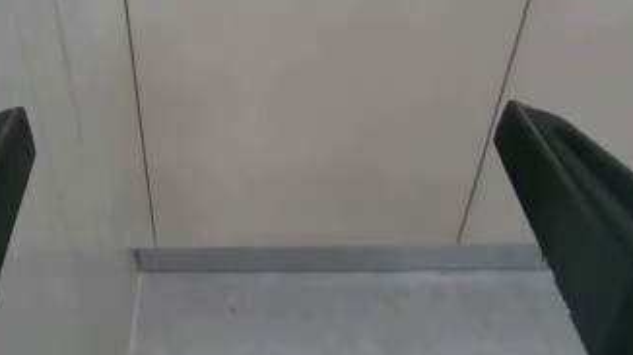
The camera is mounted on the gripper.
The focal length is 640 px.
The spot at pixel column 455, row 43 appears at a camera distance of 66.9 cm.
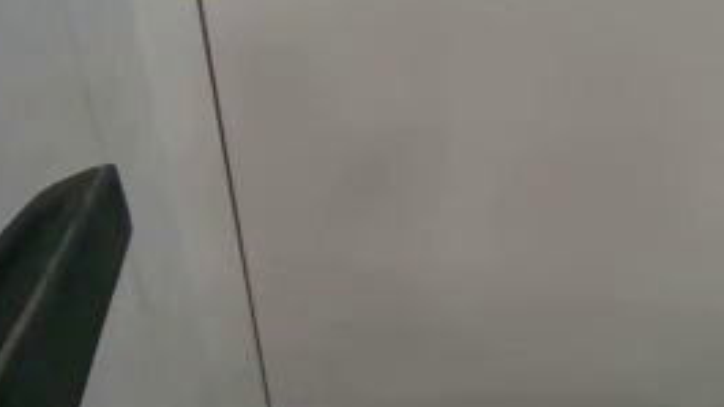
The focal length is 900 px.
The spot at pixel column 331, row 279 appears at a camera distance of 54.5 cm.
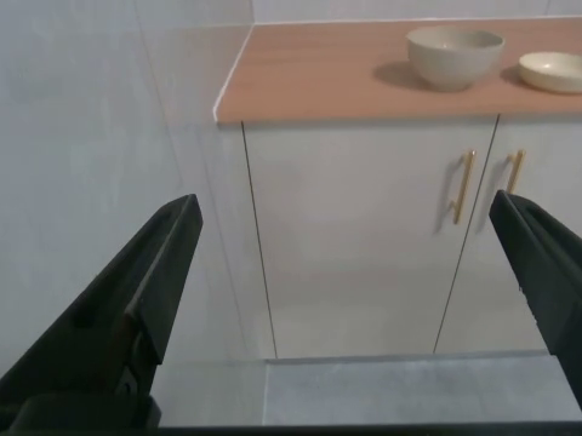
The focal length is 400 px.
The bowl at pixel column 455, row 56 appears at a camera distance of 52.2 cm.
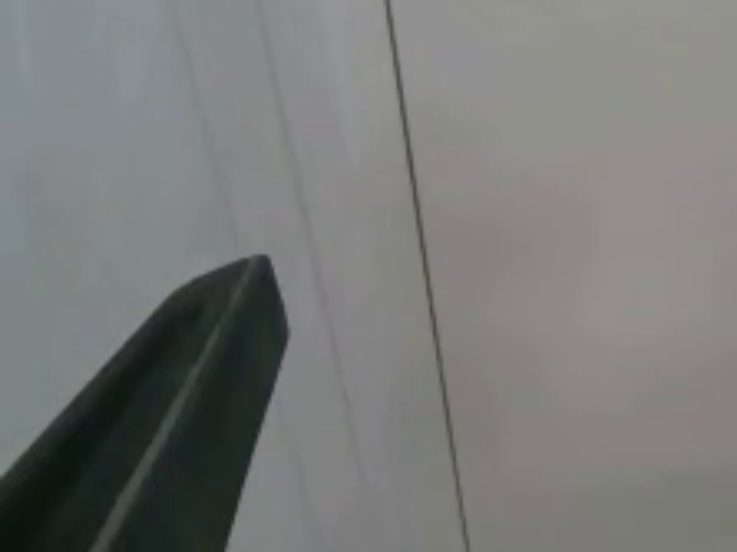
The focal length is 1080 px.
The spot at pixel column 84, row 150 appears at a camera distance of 32.7 cm.
